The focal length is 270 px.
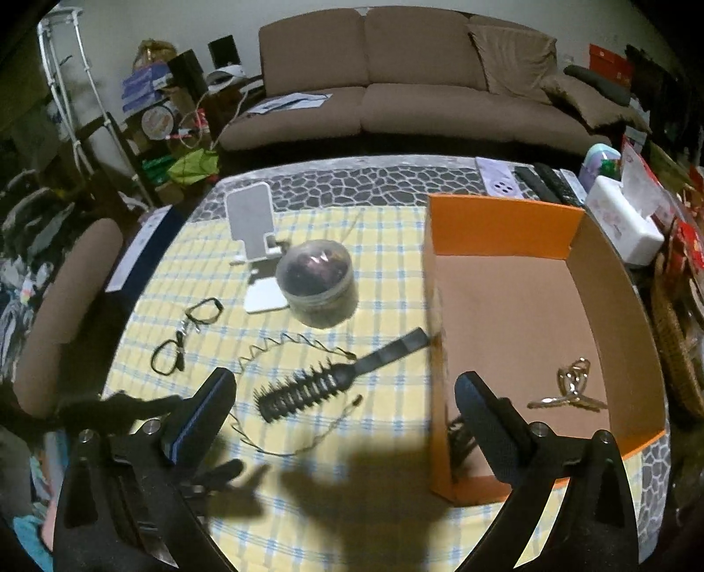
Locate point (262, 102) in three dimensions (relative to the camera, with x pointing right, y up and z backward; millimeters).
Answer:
(-417, 954, -1076)

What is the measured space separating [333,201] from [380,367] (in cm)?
30.6

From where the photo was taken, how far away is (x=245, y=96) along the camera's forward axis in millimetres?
1008

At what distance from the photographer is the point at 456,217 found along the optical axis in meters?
0.297

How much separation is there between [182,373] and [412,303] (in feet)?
0.985

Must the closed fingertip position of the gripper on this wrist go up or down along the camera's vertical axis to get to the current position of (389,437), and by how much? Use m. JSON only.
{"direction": "down", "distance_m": 0.100}

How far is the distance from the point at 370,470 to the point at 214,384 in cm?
18.8

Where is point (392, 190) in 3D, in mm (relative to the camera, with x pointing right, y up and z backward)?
(83, 181, -456)

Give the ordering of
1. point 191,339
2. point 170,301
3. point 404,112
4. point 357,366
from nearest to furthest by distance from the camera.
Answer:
point 357,366
point 191,339
point 170,301
point 404,112

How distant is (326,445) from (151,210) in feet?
4.272

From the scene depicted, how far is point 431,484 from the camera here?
187 mm

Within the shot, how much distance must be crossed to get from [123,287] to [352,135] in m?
0.945

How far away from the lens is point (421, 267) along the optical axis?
0.342 m

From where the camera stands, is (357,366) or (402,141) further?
(402,141)

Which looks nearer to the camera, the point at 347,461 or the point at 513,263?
the point at 347,461

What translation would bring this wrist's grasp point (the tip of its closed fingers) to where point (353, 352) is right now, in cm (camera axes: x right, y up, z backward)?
(0.7, -2.8, -15.4)

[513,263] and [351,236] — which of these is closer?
[513,263]

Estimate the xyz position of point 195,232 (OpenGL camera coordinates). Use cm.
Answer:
(-29.5, 11.7, -46.5)

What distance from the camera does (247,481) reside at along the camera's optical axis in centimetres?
20.8

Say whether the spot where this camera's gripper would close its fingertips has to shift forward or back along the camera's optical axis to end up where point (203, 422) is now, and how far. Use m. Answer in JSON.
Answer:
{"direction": "back", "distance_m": 0.054}

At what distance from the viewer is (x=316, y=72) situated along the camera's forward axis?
43.42 inches

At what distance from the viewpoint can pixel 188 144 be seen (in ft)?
3.298

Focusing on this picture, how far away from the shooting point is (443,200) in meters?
0.283

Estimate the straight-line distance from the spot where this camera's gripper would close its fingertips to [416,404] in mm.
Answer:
150

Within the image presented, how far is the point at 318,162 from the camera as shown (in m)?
0.556

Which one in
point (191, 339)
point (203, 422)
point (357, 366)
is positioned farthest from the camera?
point (191, 339)

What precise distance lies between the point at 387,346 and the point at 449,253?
15.7 centimetres
